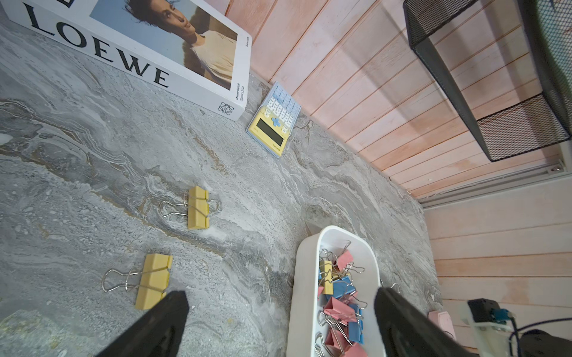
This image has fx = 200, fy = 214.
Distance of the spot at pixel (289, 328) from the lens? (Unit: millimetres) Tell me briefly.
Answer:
About 289 millimeters from the camera.
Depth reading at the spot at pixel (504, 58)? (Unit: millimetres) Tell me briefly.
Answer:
Looks like 380 millimeters.
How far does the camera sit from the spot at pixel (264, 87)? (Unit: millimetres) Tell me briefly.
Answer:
Somewhere near 428 millimeters.
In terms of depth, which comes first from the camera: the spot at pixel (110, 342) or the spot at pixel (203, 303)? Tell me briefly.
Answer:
The spot at pixel (110, 342) is closest.
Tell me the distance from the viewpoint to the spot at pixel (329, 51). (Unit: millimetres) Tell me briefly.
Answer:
Depth: 409 millimeters.
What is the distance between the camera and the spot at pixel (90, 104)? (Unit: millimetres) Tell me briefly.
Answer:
Roughly 237 millimeters.
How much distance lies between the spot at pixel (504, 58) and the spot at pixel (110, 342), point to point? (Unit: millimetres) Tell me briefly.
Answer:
Just about 714 millimeters.
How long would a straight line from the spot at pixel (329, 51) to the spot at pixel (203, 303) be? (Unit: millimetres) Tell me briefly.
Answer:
roughly 467 millimeters
